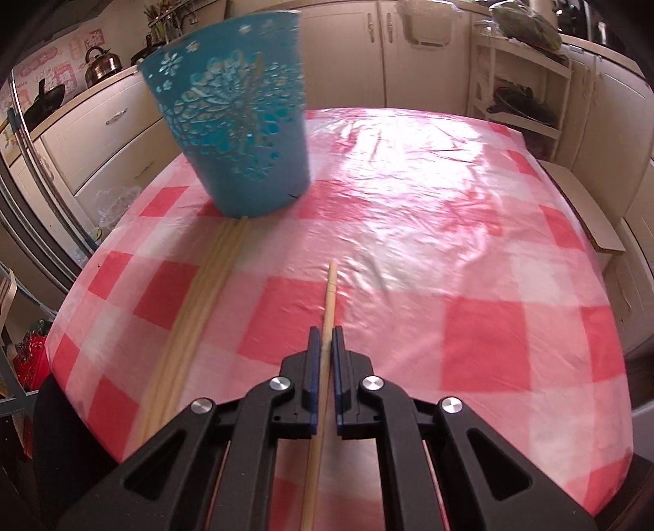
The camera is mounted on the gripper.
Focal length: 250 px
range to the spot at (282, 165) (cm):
18.0
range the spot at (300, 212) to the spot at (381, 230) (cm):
6.9
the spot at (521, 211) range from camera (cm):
16.9
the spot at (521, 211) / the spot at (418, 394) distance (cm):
18.3
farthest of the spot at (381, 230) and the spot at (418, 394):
spot at (381, 230)
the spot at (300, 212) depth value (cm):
20.2
